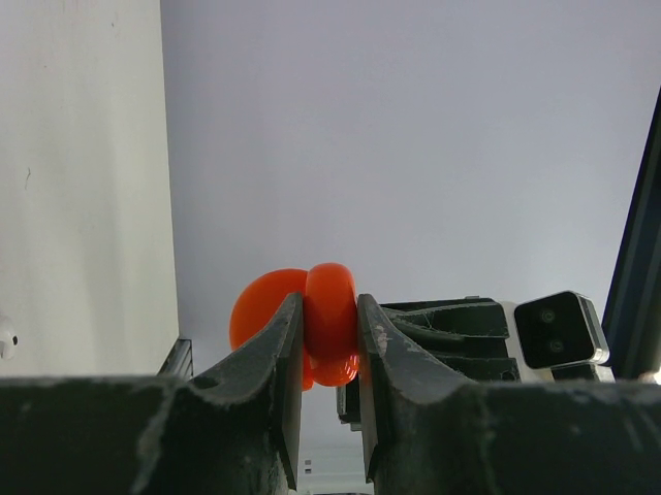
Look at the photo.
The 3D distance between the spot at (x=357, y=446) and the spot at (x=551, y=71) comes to eighty-four centimetres.
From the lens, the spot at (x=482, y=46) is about seventy-one centimetres away.
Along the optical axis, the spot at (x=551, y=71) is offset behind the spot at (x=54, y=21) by forty-two centimetres.
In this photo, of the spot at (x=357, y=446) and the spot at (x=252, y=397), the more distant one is the spot at (x=357, y=446).
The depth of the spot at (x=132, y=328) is fifty centimetres.
